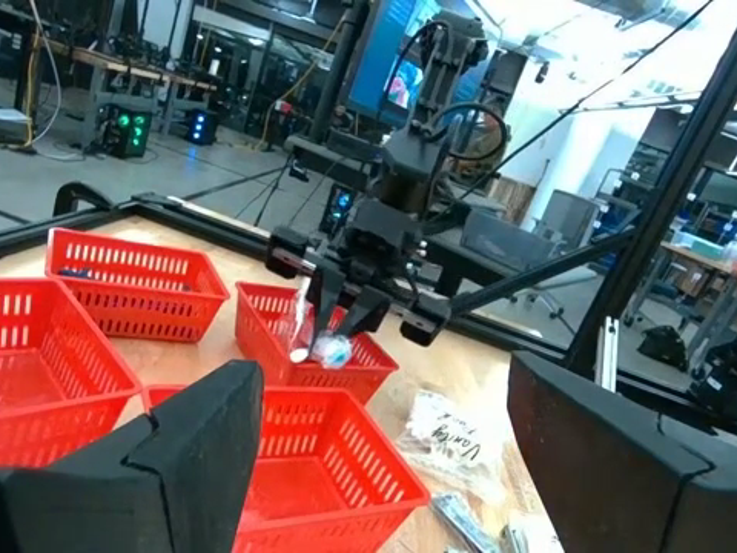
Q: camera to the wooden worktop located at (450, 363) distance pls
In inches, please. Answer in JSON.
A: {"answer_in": 27}
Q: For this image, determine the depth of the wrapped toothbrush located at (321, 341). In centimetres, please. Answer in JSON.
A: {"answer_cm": 42}
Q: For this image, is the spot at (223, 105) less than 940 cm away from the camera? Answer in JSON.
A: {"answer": true}
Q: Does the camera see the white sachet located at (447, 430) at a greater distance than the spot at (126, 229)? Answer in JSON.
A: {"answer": false}
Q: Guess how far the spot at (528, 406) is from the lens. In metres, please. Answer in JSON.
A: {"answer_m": 0.10}
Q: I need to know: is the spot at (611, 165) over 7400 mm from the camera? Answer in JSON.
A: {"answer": false}
